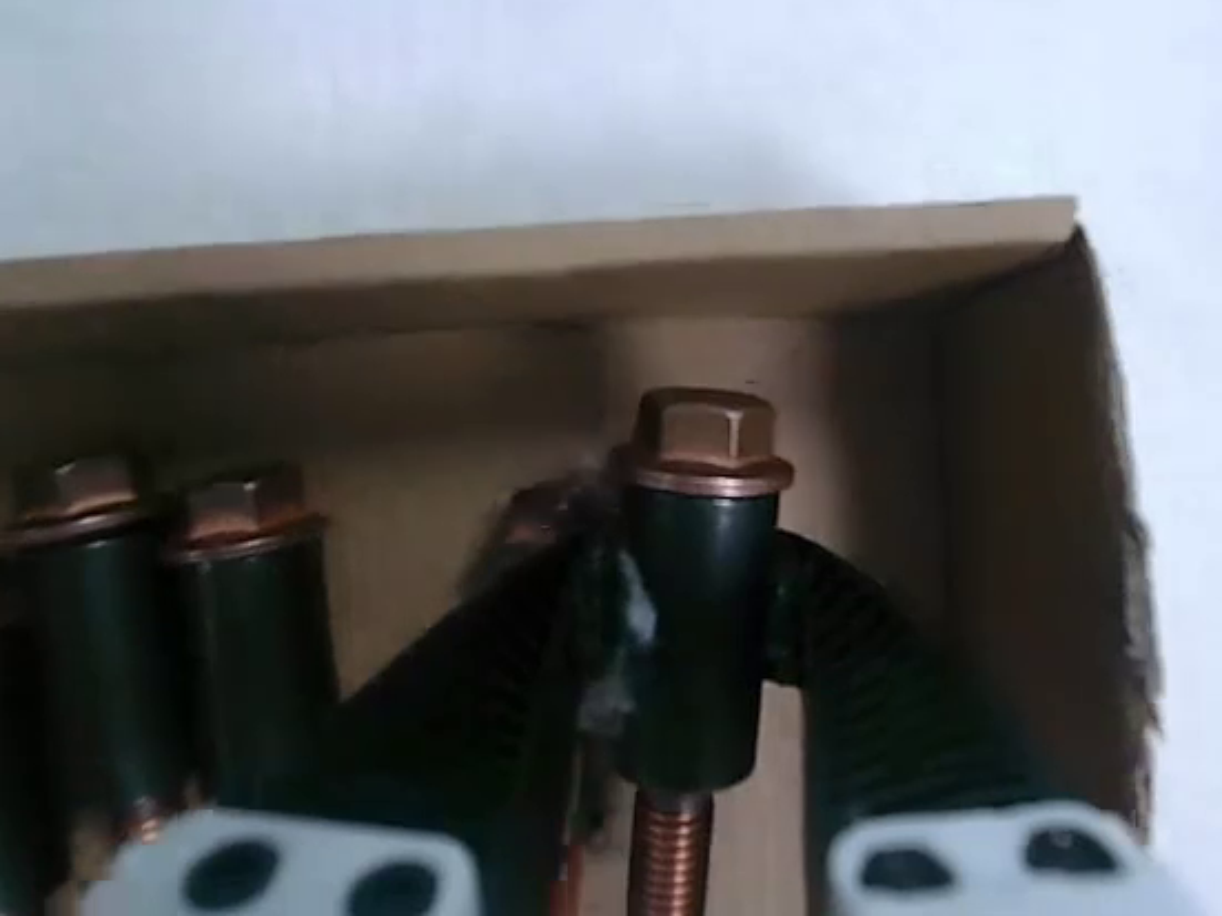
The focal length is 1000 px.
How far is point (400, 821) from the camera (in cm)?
8.0
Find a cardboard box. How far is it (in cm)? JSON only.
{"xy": [928, 349], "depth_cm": 15.8}
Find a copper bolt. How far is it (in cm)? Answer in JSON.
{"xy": [673, 828], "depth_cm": 12.5}
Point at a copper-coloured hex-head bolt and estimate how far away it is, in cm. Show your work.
Position in the image: (701, 440)
Edges: (634, 436), (773, 448)
Size in pixels = √((773 - 634)² + (448 - 436)²) = 140 px
True size ≈ 1.8 cm
Distance from the camera = focal length · true size / size in pixels = 1000 · 1.8 / 140 = 12.9 cm
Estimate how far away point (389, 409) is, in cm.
15.3
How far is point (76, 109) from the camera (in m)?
0.154
